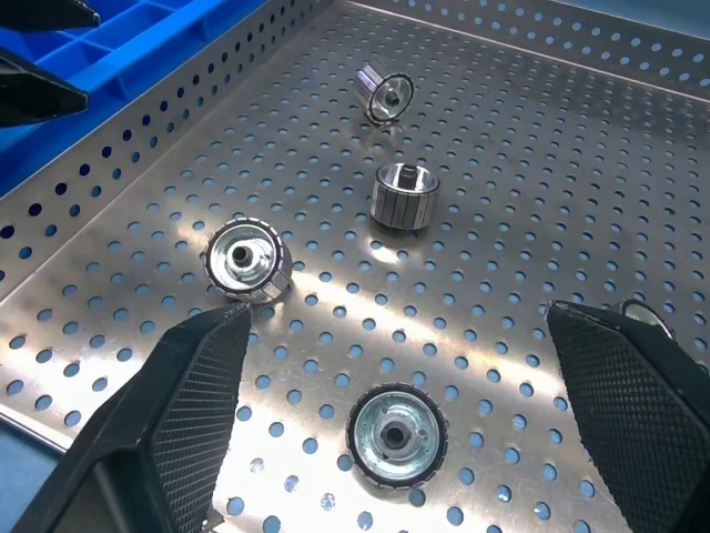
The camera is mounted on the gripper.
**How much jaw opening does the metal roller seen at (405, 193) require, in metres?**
0.036 metres

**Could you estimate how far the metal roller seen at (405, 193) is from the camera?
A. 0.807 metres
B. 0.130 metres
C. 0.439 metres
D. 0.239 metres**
D. 0.239 metres

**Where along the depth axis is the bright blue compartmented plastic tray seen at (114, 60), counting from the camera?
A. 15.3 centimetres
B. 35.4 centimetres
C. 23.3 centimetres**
C. 23.3 centimetres

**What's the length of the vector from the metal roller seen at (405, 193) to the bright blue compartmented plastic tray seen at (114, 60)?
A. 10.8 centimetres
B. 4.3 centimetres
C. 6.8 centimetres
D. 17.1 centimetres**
D. 17.1 centimetres

